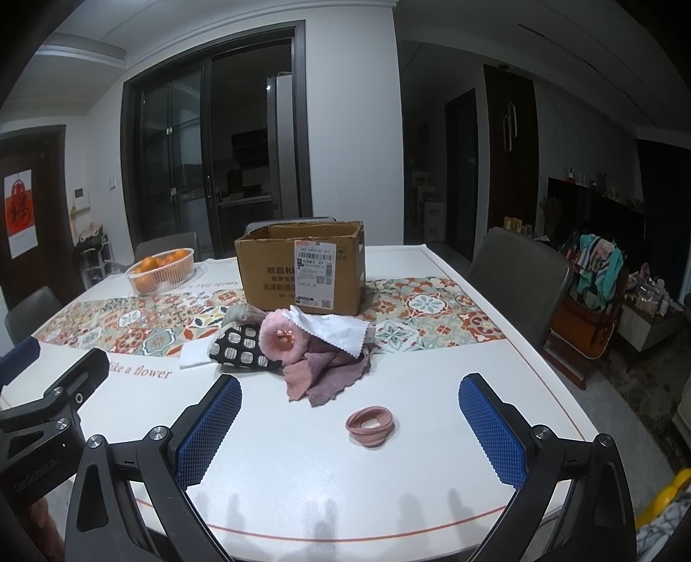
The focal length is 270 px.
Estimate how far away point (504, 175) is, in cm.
218.5
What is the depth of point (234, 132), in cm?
306.4
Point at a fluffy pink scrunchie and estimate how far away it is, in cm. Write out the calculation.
Position in the image: (284, 342)
Edge pixels: (262, 322), (302, 358)
Size in pixels = √((302 − 262)² + (358 − 322)²) = 54 px
True size ≈ 7.4 cm
Depth = focal length × true size ÷ size in pixels = 270 × 7.4 ÷ 54 = 37.0 cm
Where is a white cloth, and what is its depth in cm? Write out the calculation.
Position in the image: (344, 332)
Edge pixels: (282, 315), (363, 340)
Size in pixels = √((363 − 282)² + (340 − 315)²) = 85 px
True size ≈ 11.7 cm
Depth = focal length × true size ÷ size in pixels = 270 × 11.7 ÷ 85 = 37.2 cm
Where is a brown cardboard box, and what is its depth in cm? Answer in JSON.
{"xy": [272, 266], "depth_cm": 47.6}
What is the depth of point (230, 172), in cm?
339.9
